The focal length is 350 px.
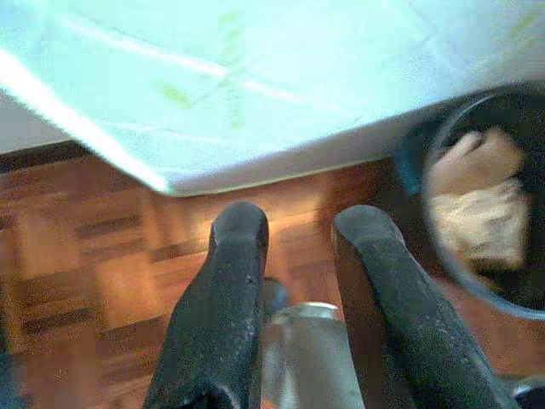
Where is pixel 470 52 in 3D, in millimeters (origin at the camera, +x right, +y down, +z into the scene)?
(174, -136, 295)

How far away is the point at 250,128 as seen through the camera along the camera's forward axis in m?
0.343

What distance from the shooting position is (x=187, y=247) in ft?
2.083

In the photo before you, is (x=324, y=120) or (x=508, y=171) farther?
(x=508, y=171)

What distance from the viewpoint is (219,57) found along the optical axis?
22.1cm

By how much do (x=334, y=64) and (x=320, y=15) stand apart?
0.059 m

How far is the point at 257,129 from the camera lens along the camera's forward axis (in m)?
0.352

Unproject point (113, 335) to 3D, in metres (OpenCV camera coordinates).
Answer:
(-0.280, 0.226, 0.612)

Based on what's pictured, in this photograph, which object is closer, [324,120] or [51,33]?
[51,33]

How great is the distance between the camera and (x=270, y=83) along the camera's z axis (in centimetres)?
26.6

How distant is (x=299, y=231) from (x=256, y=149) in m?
0.275

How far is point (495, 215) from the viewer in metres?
0.524

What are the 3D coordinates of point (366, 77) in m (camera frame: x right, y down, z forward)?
(0.082, -0.111, 0.292)

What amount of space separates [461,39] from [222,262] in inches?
11.53

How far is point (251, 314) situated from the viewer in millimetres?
61

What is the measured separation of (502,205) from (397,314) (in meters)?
0.569

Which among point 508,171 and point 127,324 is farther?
point 127,324

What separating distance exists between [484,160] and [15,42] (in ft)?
1.771

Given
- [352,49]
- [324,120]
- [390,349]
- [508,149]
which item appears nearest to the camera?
[390,349]

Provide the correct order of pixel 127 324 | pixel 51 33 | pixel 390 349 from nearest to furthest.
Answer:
1. pixel 390 349
2. pixel 51 33
3. pixel 127 324

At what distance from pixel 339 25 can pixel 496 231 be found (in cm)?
45.5

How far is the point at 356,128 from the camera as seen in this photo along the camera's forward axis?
41.7 centimetres

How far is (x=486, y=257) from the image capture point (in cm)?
50.7
